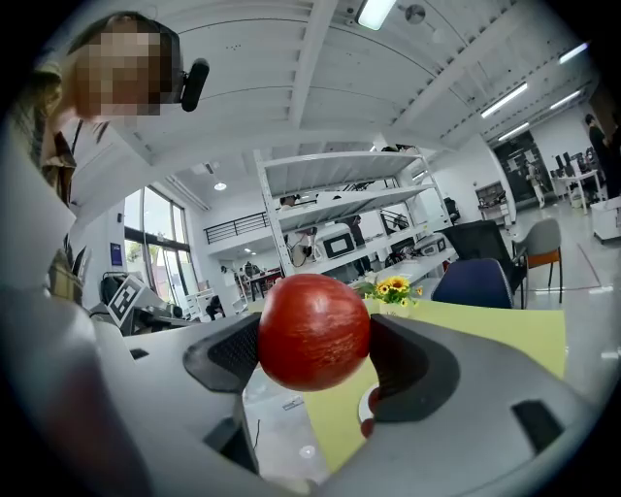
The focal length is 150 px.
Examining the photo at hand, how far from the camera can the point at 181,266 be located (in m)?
4.285

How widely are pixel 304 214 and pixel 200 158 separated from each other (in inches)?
63.66

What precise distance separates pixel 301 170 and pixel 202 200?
691.8 centimetres

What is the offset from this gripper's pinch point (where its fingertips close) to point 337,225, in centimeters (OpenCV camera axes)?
(18.4, -19.7, 104.3)

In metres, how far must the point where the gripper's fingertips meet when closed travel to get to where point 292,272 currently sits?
0.833

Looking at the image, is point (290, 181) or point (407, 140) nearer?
point (290, 181)

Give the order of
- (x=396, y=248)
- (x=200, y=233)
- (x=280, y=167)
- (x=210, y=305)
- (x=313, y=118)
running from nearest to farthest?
1. (x=280, y=167)
2. (x=313, y=118)
3. (x=210, y=305)
4. (x=396, y=248)
5. (x=200, y=233)

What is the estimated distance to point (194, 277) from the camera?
4881mm

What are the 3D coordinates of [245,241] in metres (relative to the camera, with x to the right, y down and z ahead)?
(-3.234, -0.116, 6.382)

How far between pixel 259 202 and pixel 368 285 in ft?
23.312

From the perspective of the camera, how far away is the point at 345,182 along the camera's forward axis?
5.884ft

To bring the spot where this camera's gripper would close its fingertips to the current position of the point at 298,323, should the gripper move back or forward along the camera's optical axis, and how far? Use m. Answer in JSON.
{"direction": "back", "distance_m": 0.040}

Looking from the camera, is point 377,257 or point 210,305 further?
point 377,257

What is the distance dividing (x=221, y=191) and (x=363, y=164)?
7.053 m

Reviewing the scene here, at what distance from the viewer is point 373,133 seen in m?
1.969

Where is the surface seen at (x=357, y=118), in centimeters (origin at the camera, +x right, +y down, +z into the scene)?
(68.4, -200.7, 188.2)

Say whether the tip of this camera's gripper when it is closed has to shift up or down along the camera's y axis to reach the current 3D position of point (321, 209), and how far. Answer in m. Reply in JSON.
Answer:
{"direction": "up", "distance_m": 0.305}

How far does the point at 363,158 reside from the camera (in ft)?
4.202

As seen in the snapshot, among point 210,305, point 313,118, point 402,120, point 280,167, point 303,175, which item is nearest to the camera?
point 280,167

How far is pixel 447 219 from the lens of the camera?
1.441 m

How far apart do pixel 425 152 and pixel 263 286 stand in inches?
267.95

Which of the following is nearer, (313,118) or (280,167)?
(280,167)

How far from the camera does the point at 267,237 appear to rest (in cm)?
665.8

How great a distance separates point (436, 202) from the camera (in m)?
3.912

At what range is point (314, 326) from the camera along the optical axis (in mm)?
66

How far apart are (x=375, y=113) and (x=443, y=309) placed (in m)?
2.755

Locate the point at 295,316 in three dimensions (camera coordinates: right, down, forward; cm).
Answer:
(-1.0, 3.6, 6.7)
